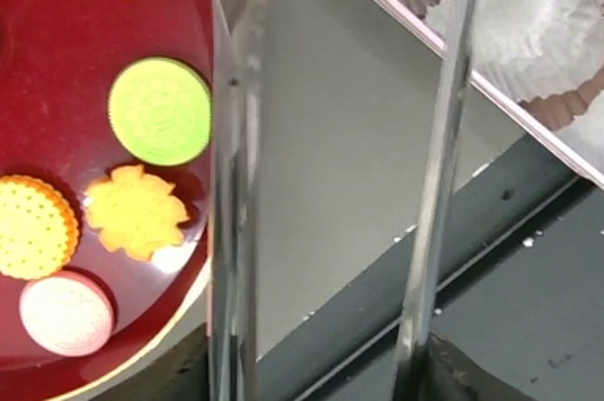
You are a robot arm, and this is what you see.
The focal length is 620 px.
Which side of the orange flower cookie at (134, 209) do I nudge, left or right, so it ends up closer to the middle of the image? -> left
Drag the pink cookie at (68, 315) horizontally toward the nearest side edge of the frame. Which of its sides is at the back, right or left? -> right
